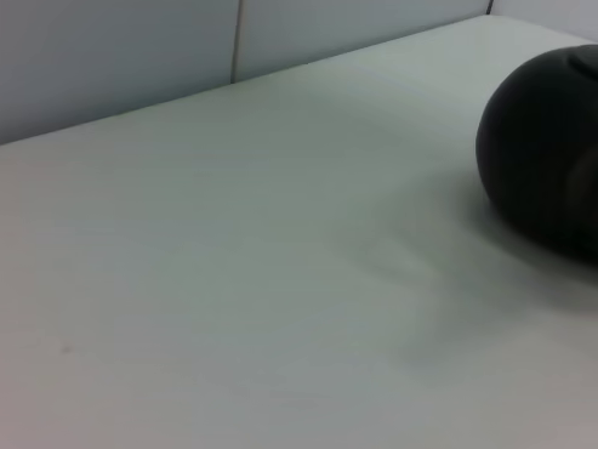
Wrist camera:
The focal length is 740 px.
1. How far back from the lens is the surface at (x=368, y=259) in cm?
35 cm
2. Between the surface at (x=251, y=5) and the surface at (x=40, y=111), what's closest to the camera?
the surface at (x=40, y=111)
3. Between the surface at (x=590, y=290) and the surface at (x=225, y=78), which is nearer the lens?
the surface at (x=590, y=290)
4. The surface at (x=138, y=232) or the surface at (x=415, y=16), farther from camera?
the surface at (x=415, y=16)
